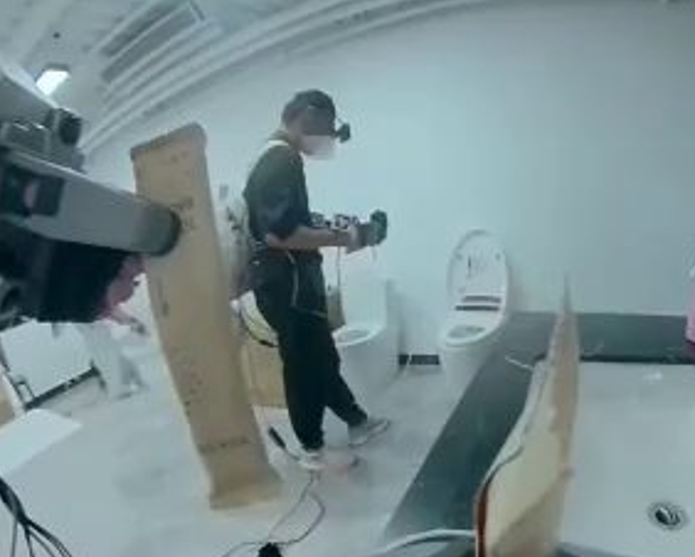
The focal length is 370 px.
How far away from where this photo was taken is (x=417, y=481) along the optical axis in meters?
0.331

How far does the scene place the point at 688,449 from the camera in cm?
34.4

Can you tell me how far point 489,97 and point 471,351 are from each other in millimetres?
1620

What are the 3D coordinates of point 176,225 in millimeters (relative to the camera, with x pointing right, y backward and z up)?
(-93, -215, 30)

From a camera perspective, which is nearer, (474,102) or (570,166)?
(570,166)

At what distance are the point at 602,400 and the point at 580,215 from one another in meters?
1.923

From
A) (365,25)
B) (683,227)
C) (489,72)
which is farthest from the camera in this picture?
(365,25)

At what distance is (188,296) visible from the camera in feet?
0.717

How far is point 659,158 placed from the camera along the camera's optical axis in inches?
67.12

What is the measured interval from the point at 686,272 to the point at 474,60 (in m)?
1.954

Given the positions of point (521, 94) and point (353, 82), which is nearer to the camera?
point (521, 94)

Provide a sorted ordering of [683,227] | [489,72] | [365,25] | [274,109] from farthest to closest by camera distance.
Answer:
1. [274,109]
2. [365,25]
3. [489,72]
4. [683,227]

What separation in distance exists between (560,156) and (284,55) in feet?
7.218

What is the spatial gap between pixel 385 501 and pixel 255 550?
63.8cm

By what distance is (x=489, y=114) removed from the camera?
2233mm

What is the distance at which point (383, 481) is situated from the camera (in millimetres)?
1725

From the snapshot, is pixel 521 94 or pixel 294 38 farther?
pixel 294 38

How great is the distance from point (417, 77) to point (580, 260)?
5.355ft

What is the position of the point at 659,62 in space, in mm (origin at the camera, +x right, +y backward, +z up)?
(1685, -1620, 1446)

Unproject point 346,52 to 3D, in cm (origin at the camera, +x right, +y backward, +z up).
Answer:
(-10.3, -266.8, 160.7)

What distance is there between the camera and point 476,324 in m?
2.234

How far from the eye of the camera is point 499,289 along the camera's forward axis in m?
2.343

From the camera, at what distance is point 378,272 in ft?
9.278
